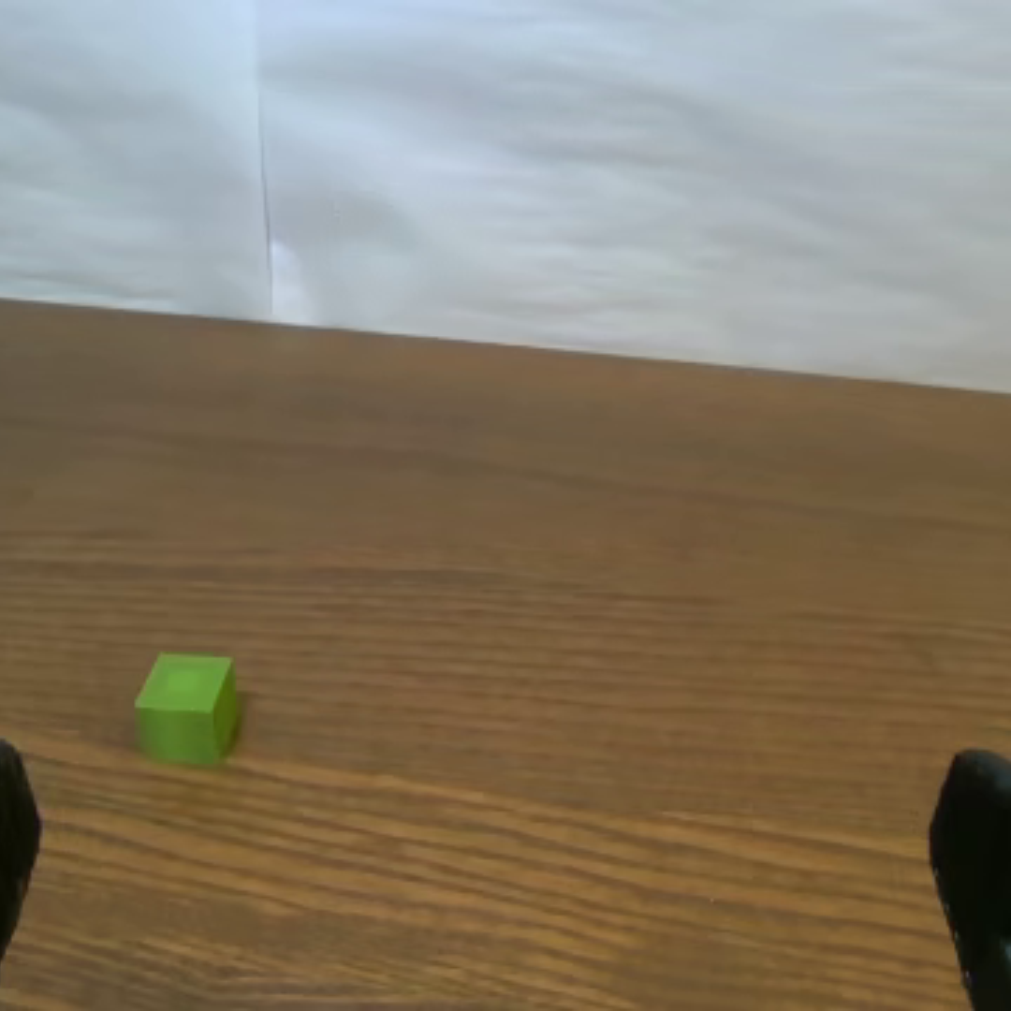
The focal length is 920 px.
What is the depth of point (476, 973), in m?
0.259
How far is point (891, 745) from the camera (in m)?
0.342
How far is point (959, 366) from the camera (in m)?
0.610
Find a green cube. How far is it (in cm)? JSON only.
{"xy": [189, 706], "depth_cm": 30.6}
